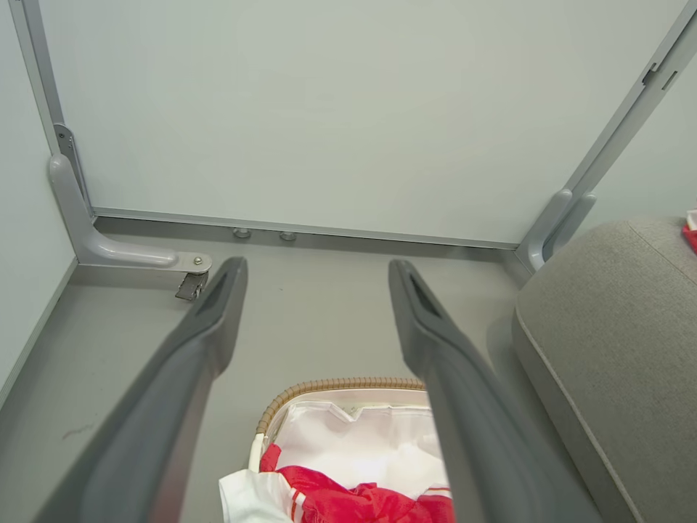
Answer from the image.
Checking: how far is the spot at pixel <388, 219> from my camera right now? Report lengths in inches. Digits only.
29.8
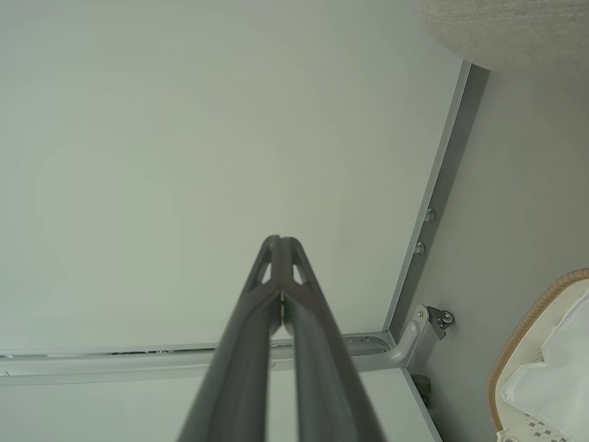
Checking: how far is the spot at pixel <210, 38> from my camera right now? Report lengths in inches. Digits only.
20.0
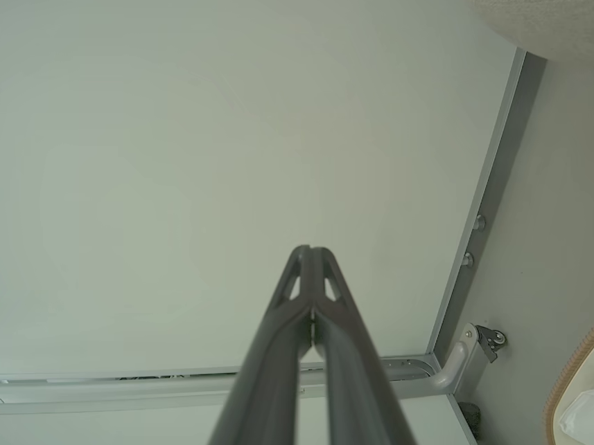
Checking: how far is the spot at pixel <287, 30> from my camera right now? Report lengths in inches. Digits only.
21.0
